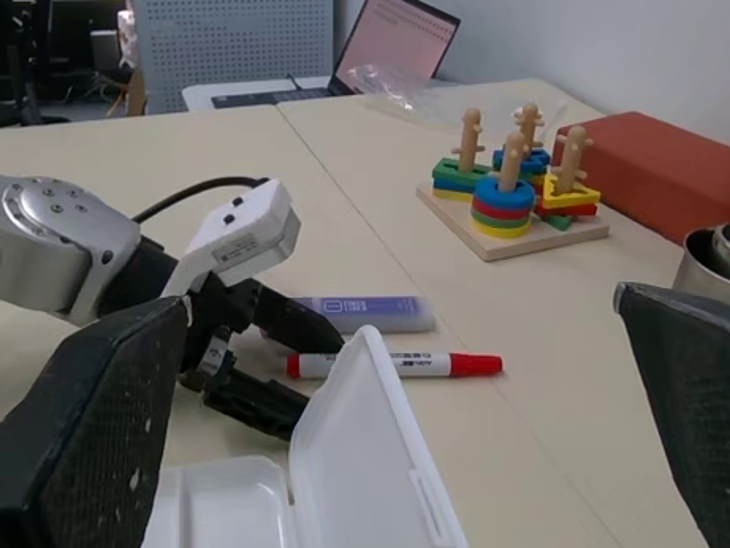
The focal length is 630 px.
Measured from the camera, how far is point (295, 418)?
318mm

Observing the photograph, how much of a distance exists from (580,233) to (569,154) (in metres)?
0.068

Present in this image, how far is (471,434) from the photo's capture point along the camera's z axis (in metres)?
0.348

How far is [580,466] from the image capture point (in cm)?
33.6

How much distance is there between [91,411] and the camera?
6.7cm

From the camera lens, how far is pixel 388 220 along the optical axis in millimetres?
547

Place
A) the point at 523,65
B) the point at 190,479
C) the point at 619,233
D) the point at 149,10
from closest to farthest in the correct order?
the point at 190,479, the point at 619,233, the point at 523,65, the point at 149,10

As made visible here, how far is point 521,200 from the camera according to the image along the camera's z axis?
0.503m

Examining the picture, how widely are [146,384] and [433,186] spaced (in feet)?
1.670

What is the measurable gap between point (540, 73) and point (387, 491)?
851mm

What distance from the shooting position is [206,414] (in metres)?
0.343

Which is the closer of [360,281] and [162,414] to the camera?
[162,414]

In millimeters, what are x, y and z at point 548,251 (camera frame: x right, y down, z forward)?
(152, -19, 522)

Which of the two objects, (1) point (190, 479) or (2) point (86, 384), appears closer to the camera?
(2) point (86, 384)

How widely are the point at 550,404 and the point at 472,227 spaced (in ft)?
0.632

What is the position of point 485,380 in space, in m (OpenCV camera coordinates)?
(0.073, 0.065, 0.385)

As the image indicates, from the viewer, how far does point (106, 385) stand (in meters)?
0.070

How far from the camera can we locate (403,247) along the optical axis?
51.2cm

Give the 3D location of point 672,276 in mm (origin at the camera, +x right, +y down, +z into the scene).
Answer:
(243, 2, 500)

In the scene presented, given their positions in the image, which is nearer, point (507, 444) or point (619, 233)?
point (507, 444)

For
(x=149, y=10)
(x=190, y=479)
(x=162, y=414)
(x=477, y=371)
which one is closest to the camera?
(x=162, y=414)

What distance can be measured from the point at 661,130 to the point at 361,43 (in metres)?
0.745
